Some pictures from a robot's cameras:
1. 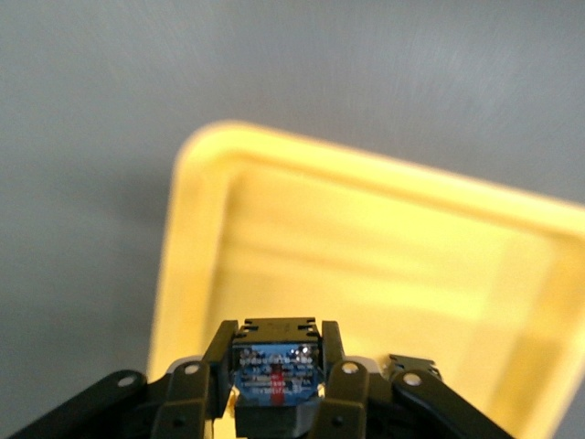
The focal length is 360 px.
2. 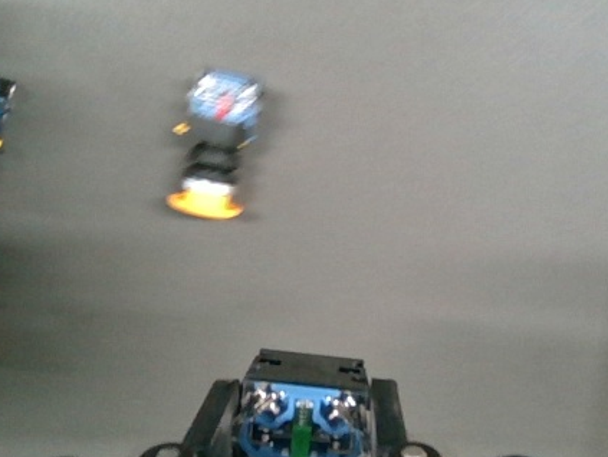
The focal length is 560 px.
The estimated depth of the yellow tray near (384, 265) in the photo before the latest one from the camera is 245 mm.
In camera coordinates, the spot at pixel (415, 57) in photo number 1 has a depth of 212 mm.
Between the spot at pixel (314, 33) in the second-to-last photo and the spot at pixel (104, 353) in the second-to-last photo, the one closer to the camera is the spot at pixel (314, 33) in the second-to-last photo.
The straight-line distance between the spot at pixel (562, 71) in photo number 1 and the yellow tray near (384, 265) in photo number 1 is 157 mm.
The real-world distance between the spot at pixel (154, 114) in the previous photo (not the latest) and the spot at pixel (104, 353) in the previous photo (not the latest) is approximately 197 mm.
